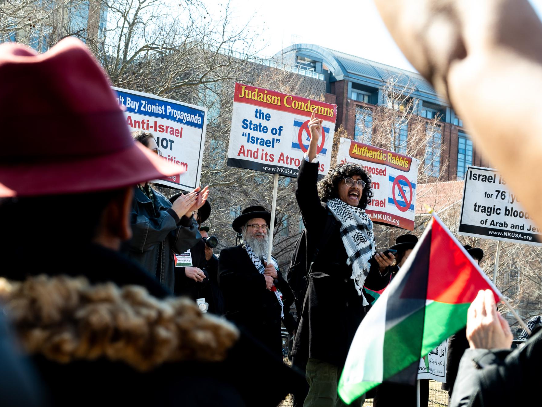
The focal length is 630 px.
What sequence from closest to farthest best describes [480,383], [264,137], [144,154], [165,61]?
1. [144,154]
2. [480,383]
3. [264,137]
4. [165,61]

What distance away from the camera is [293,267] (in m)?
5.48

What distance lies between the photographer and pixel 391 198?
423 inches

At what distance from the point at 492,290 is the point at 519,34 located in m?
2.46

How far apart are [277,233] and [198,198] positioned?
68.5ft

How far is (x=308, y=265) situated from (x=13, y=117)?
14.0ft

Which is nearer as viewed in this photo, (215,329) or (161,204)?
(215,329)

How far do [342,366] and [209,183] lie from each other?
1344 cm

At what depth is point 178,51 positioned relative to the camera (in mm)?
16817

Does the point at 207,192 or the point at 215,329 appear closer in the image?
the point at 215,329

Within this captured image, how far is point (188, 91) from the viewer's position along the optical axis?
17960 millimetres

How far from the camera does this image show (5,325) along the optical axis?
0.57m

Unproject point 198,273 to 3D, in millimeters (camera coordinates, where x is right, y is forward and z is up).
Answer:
(-706, 6125, -680)

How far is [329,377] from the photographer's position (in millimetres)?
4849

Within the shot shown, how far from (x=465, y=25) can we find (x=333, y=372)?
183 inches

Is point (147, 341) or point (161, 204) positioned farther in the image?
point (161, 204)

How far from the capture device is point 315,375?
16.1 ft

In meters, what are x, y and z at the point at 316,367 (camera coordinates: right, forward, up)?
(0.36, 4.92, -1.27)

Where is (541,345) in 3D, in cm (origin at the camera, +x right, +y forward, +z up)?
(70, 164, -36)

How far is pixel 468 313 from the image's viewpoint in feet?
7.46

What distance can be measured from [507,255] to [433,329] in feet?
81.5

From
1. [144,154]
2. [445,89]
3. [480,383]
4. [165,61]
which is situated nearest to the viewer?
[445,89]

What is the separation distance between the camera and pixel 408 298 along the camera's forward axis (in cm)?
264
